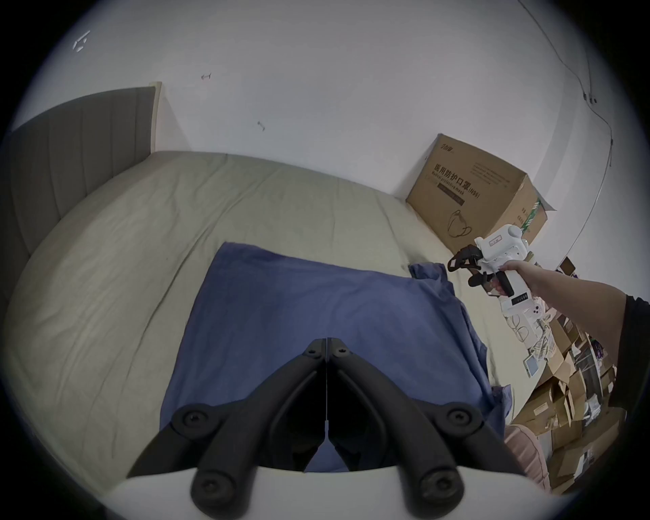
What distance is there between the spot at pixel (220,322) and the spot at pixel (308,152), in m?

roughly 0.895 meters

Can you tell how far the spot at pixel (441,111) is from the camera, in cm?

roughly 73.8 centimeters

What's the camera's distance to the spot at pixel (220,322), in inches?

roughly 9.2 inches

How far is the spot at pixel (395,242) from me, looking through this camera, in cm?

roughly 59.2 centimeters

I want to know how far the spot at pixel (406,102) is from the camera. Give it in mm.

roughly 716 millimeters

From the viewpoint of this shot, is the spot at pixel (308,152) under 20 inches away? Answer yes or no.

no

